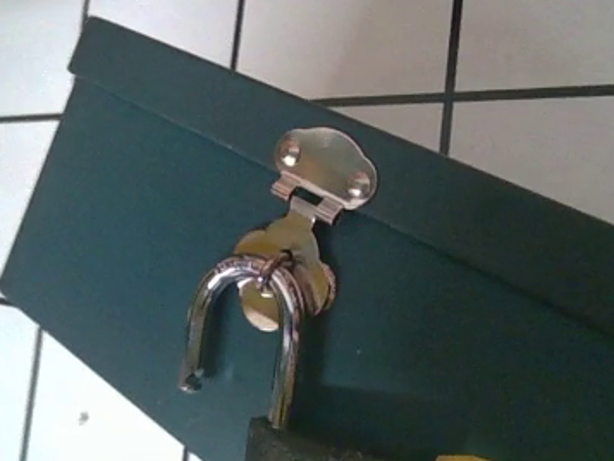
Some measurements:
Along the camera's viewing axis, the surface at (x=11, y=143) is 36.9 centimetres out.
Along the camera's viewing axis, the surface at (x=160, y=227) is 14.7 centimetres out.
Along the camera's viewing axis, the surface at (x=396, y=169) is 12.3 centimetres out.
